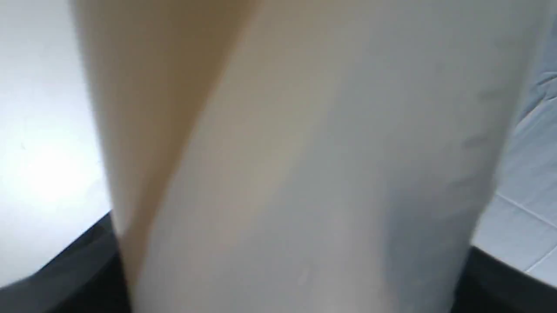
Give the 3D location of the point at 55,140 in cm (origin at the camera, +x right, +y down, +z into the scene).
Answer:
(-17.6, -0.5, 30.7)

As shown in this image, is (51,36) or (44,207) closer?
(51,36)

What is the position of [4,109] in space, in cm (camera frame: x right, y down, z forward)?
(-17.6, -2.4, 25.0)

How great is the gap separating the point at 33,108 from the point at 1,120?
21mm

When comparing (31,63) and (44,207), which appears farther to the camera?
(44,207)

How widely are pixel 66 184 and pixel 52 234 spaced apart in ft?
0.216

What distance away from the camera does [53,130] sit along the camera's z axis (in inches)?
11.75

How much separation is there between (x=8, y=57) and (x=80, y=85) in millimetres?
64

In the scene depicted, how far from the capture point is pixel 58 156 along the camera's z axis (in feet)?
1.054

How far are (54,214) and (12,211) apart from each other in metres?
0.052

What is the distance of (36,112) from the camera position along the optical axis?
274 mm

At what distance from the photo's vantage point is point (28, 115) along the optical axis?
0.270 meters

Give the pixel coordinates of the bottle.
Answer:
(304, 174)

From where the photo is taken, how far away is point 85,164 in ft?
1.175

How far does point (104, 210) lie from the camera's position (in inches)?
17.28

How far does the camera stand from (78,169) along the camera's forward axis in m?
0.353

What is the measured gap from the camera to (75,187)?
0.366 m
